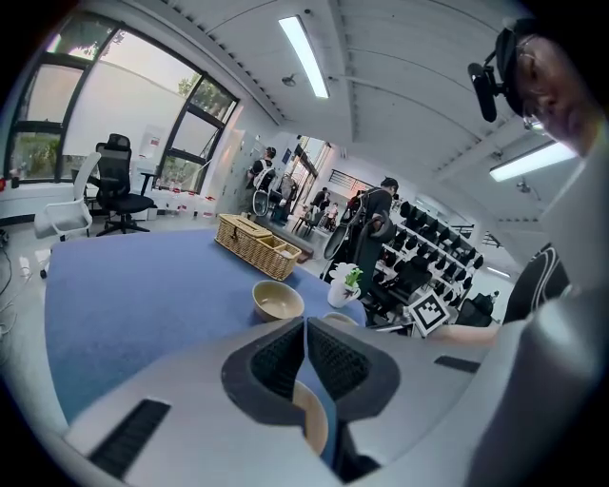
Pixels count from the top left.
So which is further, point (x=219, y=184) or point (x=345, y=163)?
Point (x=345, y=163).

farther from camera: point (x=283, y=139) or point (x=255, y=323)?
Point (x=283, y=139).

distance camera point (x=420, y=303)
0.22 meters.

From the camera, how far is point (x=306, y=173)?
4.37 meters.

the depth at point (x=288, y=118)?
2.91 meters.

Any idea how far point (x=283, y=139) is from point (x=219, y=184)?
2.39 meters.

